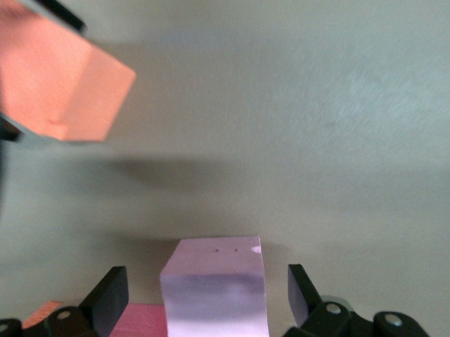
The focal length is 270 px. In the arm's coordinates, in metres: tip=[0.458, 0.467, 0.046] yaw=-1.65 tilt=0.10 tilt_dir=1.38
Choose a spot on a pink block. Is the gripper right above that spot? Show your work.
Pink block: at (214, 288)
Going straight down, the gripper lands at: (208, 268)
Gap right in the image: about 0.005 m
Gap up in the image: about -0.005 m
Image right, in the arm's axes = (cos(yaw), sin(yaw)) = (cos(-1.65), sin(-1.65)) = (-0.079, -0.997)
Image up, in the arm's axes = (-sin(yaw), cos(yaw)) = (0.997, -0.079)
Move = gap right * image right + gap up * image up = 0.005 * (-0.079, -0.997) + (-0.005) * (0.997, -0.079) = (-0.005, -0.005) m
New position = tip + move = (0.458, 0.467) + (-0.005, -0.005) = (0.453, 0.462) m
Length of the move = sqrt((-0.005)^2 + (-0.005)^2) = 0.007 m
Lined up (within 0.02 m)? 0.007 < 0.02, so yes
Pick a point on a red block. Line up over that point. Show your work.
Red block: at (145, 319)
Going straight down, the gripper lands at: (208, 268)
Gap right in the image: about -0.056 m
Gap up in the image: about -0.059 m
Image right, in the arm's axes = (cos(yaw), sin(yaw)) = (cos(-1.65), sin(-1.65)) = (-0.079, -0.997)
Image up, in the arm's axes = (-sin(yaw), cos(yaw)) = (0.997, -0.079)
Move = gap right * image right + gap up * image up = -0.056 * (-0.079, -0.997) + (-0.059) * (0.997, -0.079) = (-0.054, 0.060) m
New position = tip + move = (0.458, 0.467) + (-0.054, 0.060) = (0.404, 0.527) m
Length of the move = sqrt((-0.054)^2 + 0.060^2) = 0.081 m
Lined up before the move (within 0.02 m)? 0.081 >= 0.02, so no
